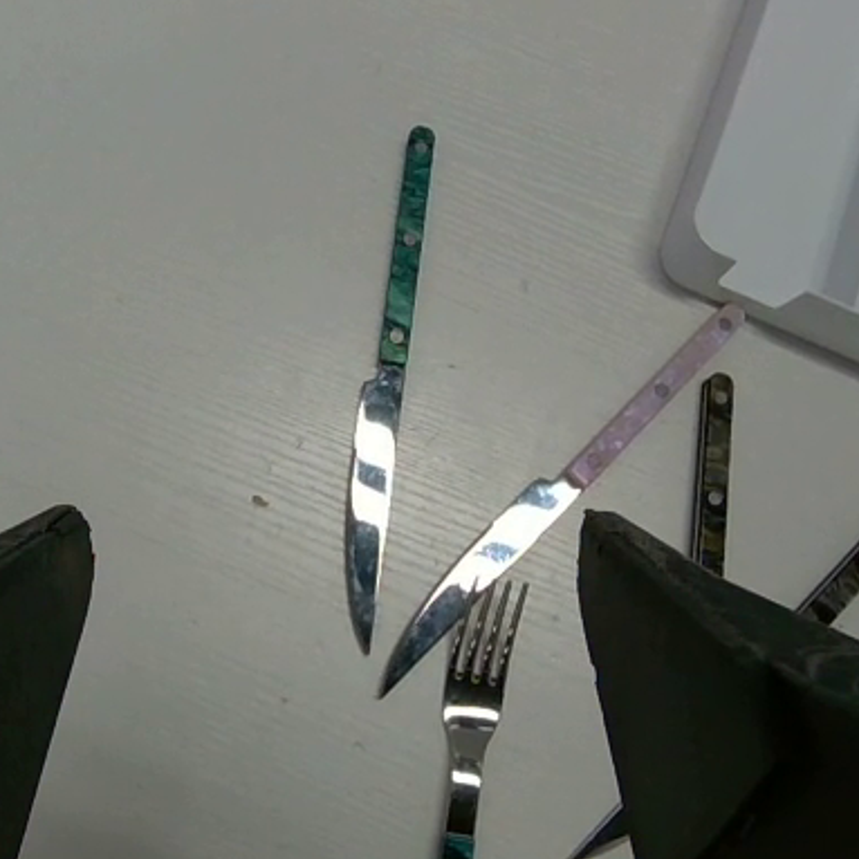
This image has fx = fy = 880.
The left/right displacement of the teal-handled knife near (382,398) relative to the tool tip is 0.5 in right.
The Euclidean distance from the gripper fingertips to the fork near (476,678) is 8.9 in.
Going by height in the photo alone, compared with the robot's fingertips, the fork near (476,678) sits lower.
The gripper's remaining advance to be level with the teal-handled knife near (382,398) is 6.6 in.
